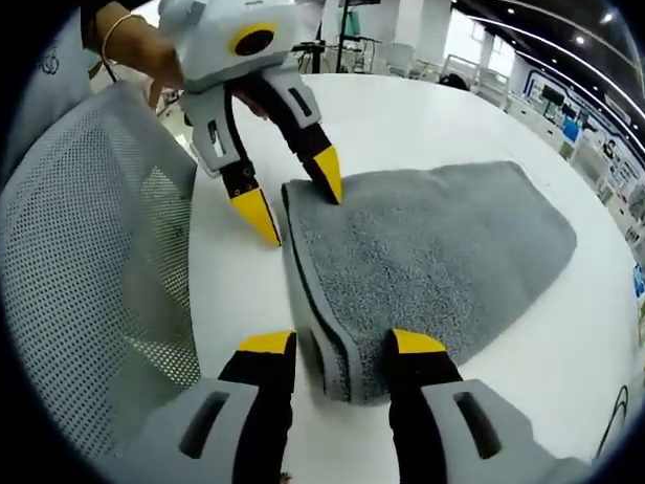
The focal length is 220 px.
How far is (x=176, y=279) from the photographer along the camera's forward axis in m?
0.141

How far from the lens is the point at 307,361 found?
0.384 feet

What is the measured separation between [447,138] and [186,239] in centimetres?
39.4

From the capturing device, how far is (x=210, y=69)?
3.43 inches

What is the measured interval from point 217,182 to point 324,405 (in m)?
0.222

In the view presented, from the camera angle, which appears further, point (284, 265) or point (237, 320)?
point (284, 265)

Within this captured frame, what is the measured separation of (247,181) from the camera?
14.5 centimetres

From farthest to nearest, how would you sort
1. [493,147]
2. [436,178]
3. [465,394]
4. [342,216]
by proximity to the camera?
[493,147], [436,178], [342,216], [465,394]

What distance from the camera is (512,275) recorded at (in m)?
0.142

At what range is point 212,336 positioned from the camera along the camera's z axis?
122 millimetres

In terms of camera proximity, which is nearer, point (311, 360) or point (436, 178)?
point (311, 360)

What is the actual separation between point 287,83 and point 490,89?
9.944 feet

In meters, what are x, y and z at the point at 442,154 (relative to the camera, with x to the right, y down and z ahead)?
(0.168, -0.123, 0.262)

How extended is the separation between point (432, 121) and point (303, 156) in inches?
13.41

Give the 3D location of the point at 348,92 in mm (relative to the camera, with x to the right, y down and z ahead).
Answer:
(55, -343, 426)

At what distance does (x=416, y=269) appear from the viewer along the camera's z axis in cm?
14.5

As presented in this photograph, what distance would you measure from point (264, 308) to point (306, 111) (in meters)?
0.148

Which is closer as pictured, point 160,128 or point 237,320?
point 237,320

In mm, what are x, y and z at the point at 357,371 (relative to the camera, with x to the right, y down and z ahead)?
(17, 67, 99)

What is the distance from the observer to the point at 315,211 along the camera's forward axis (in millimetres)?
176

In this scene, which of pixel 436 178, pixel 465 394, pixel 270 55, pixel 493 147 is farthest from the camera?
pixel 493 147

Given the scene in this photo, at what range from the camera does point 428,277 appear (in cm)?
14.1

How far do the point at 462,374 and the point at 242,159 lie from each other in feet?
0.689
